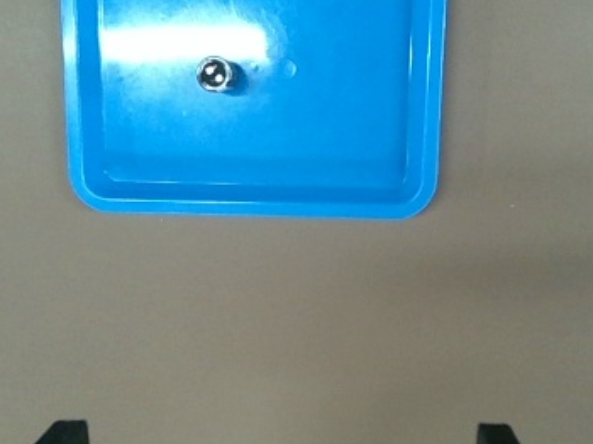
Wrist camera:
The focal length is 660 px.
Of the spot at [317, 0] and the spot at [55, 412], the more distant from the viewpoint is the spot at [55, 412].
The spot at [585, 238] is at a depth of 616 millimetres.
The spot at [68, 151] has a depth from the camera of 603 millimetres.
The actual distance between the spot at [317, 0] and the spot at [419, 143] is close to 157 millimetres.
From where the picture was taken, the spot at [129, 58] is about 603 millimetres away.
The distance from the camera to the spot at [88, 371] is 667 millimetres.
The distance between the lens and the spot at [419, 143] is 587 millimetres.
